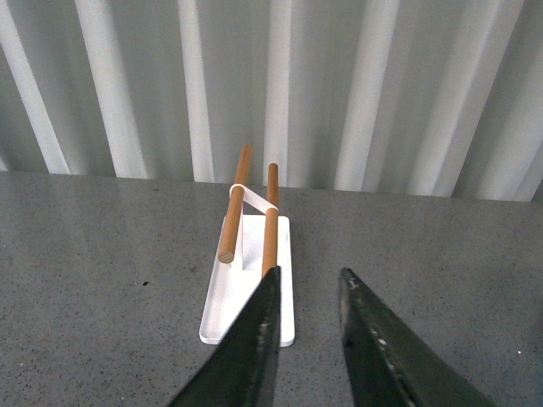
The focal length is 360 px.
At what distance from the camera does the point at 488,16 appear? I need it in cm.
roughly 53 cm
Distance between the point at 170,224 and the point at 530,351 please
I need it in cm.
roughly 52 cm
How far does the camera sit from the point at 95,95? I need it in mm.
roughly 646 mm
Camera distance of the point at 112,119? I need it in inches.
roughly 25 in
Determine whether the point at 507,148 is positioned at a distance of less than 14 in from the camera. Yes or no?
no
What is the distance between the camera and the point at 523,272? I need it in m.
roughly 0.52 m
